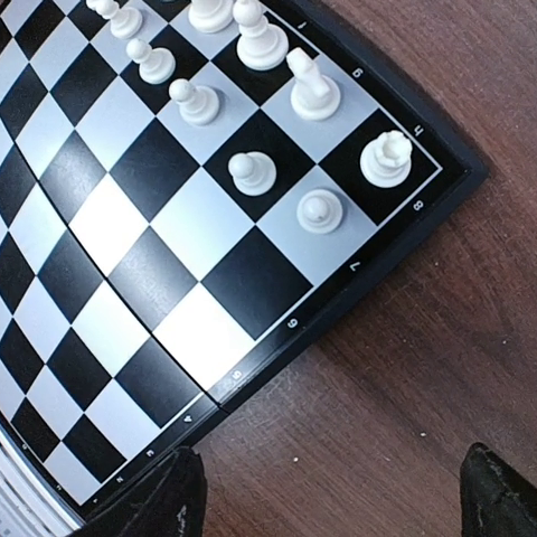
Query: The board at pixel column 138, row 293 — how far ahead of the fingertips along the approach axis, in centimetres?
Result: About 6.4 centimetres.
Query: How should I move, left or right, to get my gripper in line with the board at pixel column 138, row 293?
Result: Looks like left.
